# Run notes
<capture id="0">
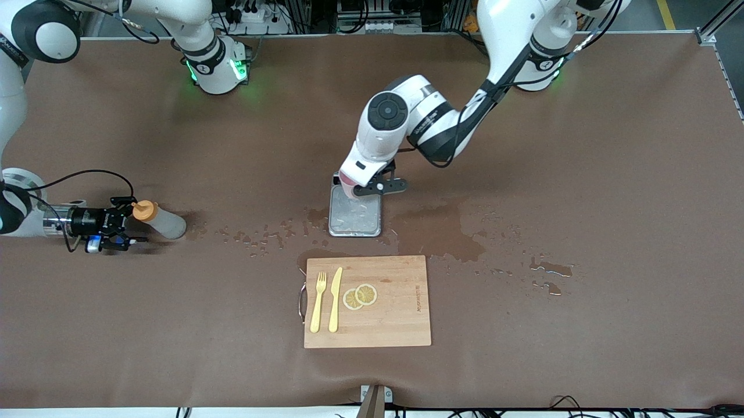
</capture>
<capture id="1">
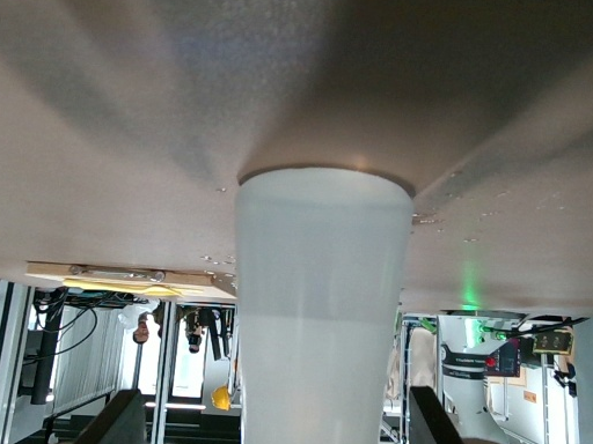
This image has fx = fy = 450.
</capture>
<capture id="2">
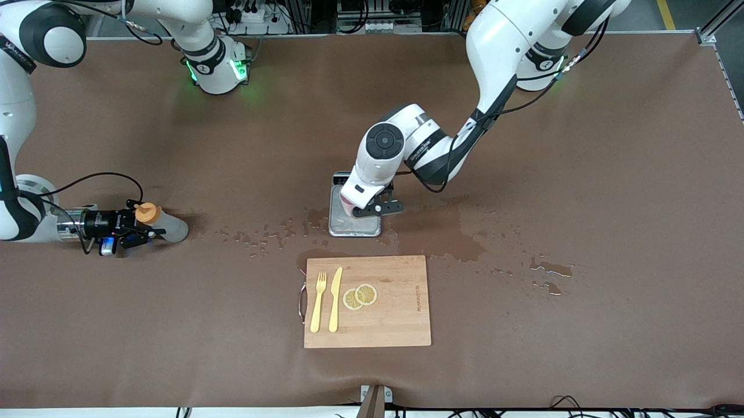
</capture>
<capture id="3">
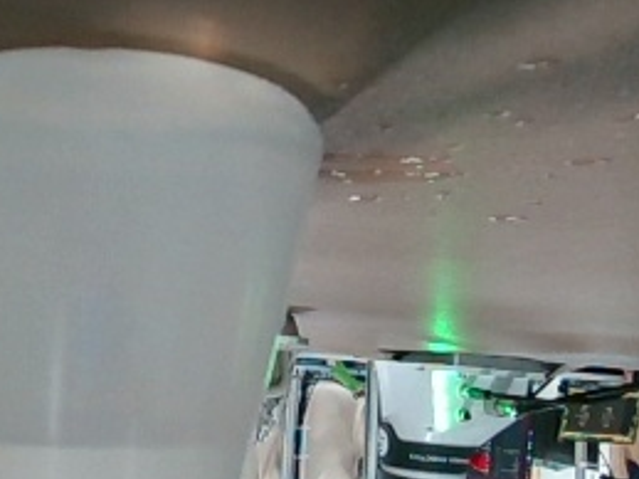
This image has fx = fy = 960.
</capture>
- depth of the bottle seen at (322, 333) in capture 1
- Around 14.2 centimetres.
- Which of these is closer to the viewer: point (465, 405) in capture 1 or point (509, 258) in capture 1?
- Point (509, 258) in capture 1.
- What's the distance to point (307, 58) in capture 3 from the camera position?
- Around 13.0 centimetres.
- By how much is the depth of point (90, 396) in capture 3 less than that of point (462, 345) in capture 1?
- 112.4 centimetres.
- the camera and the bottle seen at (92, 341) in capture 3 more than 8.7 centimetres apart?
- Yes.
